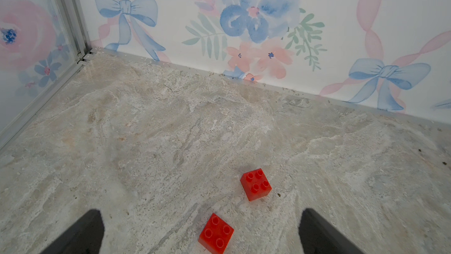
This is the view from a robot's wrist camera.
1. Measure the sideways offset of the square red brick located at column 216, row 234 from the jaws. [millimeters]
17 millimeters to the right
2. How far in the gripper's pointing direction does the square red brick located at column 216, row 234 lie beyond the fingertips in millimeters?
93 millimeters
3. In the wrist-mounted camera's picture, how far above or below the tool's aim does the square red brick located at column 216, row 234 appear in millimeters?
163 millimeters down
